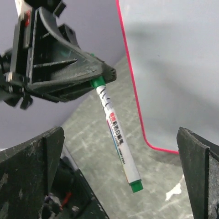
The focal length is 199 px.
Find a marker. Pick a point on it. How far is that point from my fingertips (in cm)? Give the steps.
Where the fingertips would meet: pixel (120, 133), depth: about 14.9 cm
Marker: pixel (123, 152), depth: about 16.1 cm
Ahead = object depth - fingertip depth = 16.1 - 14.9 = 1.2 cm
Right of the fingertips: about 0.2 cm
Down from the fingertips: about 1.7 cm
Total distance = sqrt(ahead^2 + right^2 + down^2) = sqrt(1.2^2 + 0.2^2 + 1.7^2) = 2.1 cm
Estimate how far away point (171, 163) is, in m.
0.38
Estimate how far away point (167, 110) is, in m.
0.34
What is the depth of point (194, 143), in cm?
11.1
